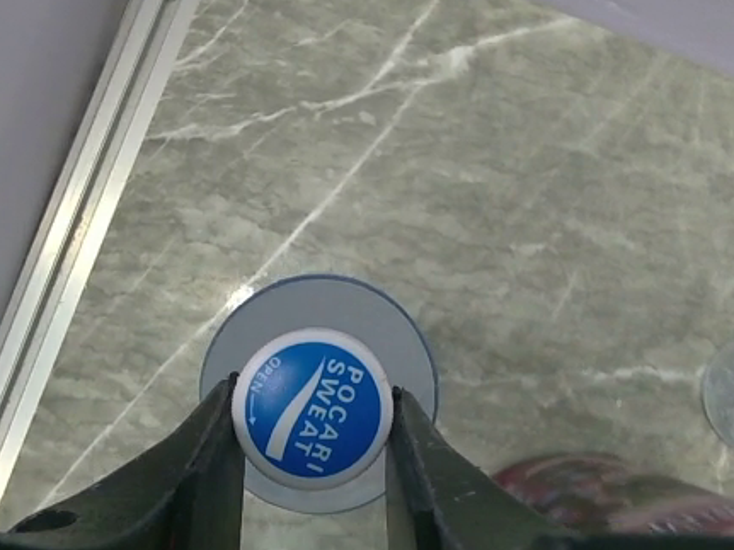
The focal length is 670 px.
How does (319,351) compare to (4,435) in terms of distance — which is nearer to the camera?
(319,351)

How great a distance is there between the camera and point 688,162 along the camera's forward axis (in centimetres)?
34.8

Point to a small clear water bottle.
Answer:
[321, 486]

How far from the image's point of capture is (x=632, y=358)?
13.25 inches

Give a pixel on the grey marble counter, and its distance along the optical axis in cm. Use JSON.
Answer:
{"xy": [542, 201], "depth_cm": 34.4}

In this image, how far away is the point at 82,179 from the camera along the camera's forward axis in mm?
346

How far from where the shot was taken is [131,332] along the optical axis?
33.0 centimetres

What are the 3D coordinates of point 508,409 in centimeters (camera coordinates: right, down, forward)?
(7.1, 6.7, 33.2)

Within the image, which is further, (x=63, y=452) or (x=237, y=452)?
(x=63, y=452)

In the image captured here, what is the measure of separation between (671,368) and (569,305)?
0.200 feet

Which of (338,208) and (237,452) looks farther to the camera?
(338,208)

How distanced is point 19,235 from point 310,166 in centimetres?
16.5

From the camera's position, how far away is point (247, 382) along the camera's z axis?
11.9 centimetres

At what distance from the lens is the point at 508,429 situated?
1.085 feet

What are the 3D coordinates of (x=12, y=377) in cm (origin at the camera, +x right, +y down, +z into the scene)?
(-18.5, 5.3, 34.0)

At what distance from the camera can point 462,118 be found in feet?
1.14

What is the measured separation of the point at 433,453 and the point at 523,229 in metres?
0.25

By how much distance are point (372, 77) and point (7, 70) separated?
172 mm

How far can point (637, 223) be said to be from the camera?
13.55 inches
